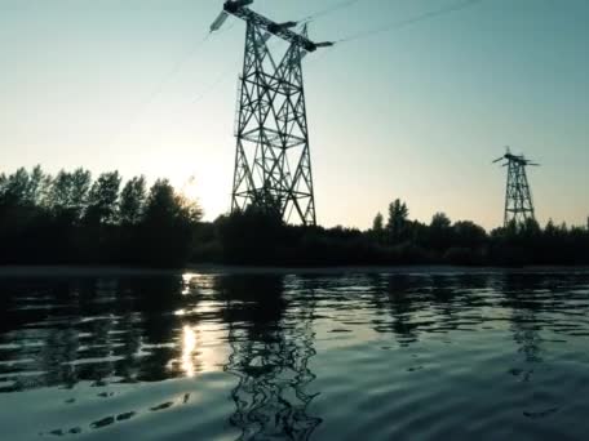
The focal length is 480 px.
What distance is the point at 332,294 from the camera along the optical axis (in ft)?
81.1

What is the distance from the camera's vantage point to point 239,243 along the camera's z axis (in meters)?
51.5

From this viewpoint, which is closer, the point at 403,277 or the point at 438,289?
the point at 438,289

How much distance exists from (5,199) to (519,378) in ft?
169

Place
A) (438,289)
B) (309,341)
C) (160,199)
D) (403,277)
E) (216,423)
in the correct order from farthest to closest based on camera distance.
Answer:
(160,199)
(403,277)
(438,289)
(309,341)
(216,423)

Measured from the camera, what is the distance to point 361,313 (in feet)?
54.2

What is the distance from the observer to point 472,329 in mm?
12982

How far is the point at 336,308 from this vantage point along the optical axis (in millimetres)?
18043

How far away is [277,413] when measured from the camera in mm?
5498

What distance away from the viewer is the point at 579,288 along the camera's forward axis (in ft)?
104

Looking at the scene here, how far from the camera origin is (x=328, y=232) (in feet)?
195

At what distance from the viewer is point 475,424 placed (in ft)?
17.1

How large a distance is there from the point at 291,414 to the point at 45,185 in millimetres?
56996

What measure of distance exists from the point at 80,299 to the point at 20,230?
30156mm

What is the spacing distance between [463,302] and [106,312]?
1478cm

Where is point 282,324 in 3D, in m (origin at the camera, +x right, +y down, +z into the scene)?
(-0.35, 3.00, 13.70)

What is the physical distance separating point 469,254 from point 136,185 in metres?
45.2

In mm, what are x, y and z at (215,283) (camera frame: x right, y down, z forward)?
(-5651, 4481, 34088)

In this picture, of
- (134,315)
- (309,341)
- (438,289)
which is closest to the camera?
(309,341)

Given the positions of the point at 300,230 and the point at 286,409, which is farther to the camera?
the point at 300,230

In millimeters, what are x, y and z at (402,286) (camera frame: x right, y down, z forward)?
(7143, 4405, 31252)

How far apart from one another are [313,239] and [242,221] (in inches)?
335

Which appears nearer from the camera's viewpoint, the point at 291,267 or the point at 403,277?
the point at 403,277
